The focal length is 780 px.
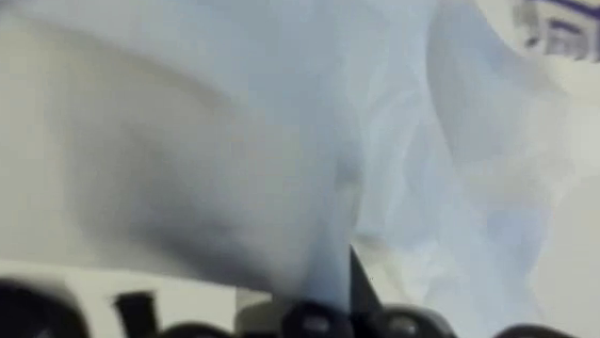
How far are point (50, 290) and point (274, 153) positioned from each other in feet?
2.03

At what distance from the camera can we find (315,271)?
14.2cm

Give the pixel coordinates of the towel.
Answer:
[215,64]

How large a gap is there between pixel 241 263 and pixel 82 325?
0.66 m

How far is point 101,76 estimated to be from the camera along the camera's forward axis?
0.13m

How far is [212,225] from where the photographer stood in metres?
0.14

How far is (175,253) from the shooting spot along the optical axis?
0.14 metres

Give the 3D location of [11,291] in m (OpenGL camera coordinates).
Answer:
(-0.263, -0.112, -0.681)

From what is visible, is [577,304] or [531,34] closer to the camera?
[531,34]

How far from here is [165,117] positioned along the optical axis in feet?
0.44

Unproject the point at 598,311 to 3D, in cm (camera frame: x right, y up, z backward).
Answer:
(34.2, -16.8, -97.7)

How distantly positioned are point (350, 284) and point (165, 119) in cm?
4.5

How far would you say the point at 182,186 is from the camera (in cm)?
13.6

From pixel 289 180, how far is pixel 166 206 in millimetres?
22

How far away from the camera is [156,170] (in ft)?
0.44

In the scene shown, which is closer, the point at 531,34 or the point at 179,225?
the point at 179,225

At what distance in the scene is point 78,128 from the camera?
0.437 ft
